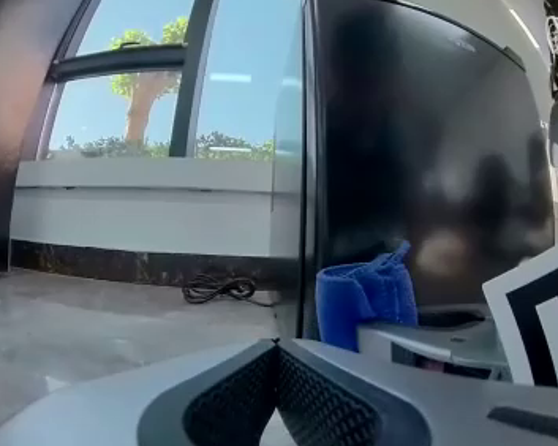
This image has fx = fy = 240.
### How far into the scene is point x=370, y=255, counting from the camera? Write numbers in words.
Two hundred eight millimetres.

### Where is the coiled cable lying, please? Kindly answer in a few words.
On the floor, near the wall below the window.

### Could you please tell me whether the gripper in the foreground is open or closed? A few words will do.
It appears closed.

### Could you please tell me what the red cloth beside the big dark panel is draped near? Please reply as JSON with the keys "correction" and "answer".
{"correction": "The cloth is blue, not red.", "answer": "It is beside a grey gripper-like part, in front of the dark panel."}

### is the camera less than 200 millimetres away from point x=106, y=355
No.

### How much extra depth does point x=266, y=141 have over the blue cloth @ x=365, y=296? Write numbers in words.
Eight hundred fifty-nine millimetres.

